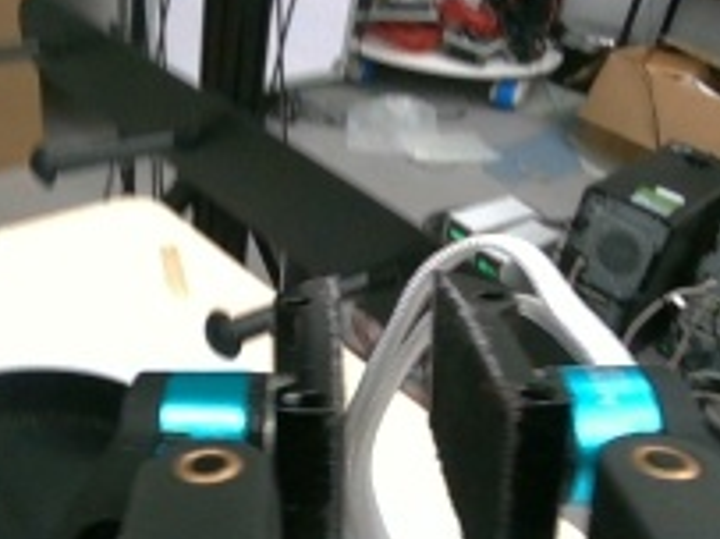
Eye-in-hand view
**Question:** which is nearer, the spot at pixel (576, 494) or the spot at pixel (406, 79)
**Answer:** spot at pixel (576, 494)

**Question:** If I drew a straight line from the spot at pixel (533, 203) to the spot at pixel (406, 79), how long would it be in m? A rough figure will do. Number only.
**Answer:** 0.9

**Question:** Does the spot at pixel (19, 508) appear deeper in the image than the spot at pixel (643, 168)? Return a boolean.
**Answer:** false

**Question:** How far does the spot at pixel (313, 72) lie from the point of view of this shot in m? A rough figure will do. Number only.
**Answer:** 2.5

**Question:** how about the spot at pixel (533, 413), is it farther than 0.056 m from the camera
Return a boolean.
**Answer:** true

**Question:** What is the distance between the camera and the spot at pixel (533, 203) in m? A rough figure will do. Number only.
**Answer:** 2.2

